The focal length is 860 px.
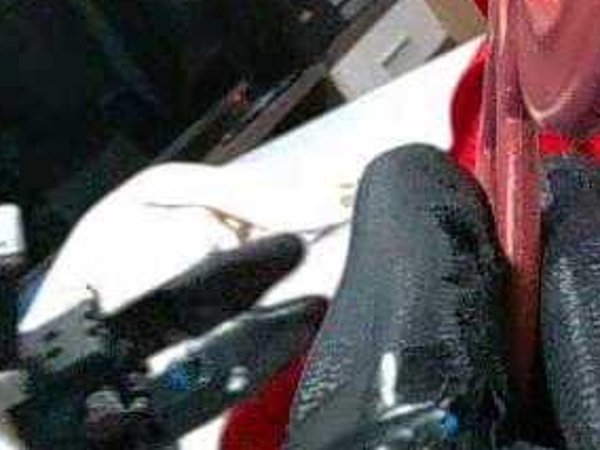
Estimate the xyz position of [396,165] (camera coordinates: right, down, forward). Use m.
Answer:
(0.009, -0.006, 0.084)

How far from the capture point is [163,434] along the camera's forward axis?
332 millimetres

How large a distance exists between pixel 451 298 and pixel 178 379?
274 mm

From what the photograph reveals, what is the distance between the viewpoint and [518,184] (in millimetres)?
76

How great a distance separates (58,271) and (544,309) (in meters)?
0.781

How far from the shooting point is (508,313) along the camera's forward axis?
70 mm

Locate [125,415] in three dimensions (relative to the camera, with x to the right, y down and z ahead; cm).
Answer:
(-6.0, 6.6, 32.8)

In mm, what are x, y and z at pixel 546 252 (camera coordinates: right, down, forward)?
(21, 2, 73)

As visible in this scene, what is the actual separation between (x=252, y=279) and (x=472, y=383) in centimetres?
31.9

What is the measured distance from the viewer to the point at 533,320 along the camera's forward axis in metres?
0.071

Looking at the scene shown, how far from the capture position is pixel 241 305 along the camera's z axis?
0.376 meters

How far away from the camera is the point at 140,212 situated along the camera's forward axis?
2.663ft

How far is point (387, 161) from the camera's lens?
3.40 inches

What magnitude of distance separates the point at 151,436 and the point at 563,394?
28.5 cm

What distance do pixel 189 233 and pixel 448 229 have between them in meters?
0.711

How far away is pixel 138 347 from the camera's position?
1.159ft

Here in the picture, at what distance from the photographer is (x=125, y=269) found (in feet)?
2.559
